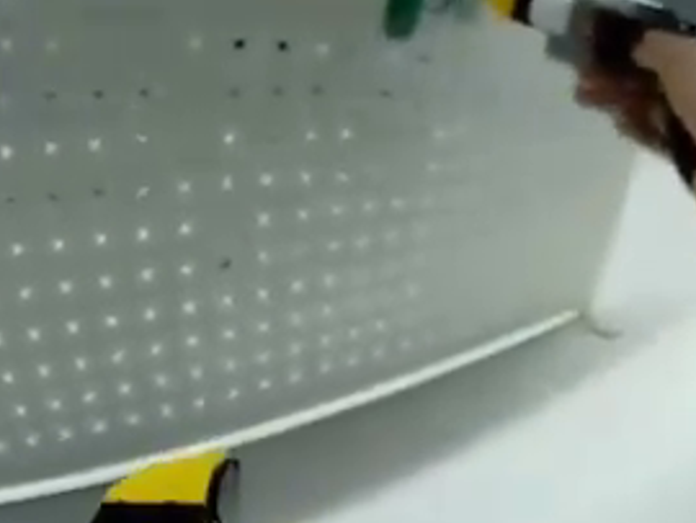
The distance from the camera to the table at 560,501 is 14.4 inches.
The distance from the camera to the surface at 212,331 is 13.9 inches.
The distance from the camera to the surface at 439,318 is 18.6 inches.
The distance from the camera to the surface at 253,364 is 15.2 inches.
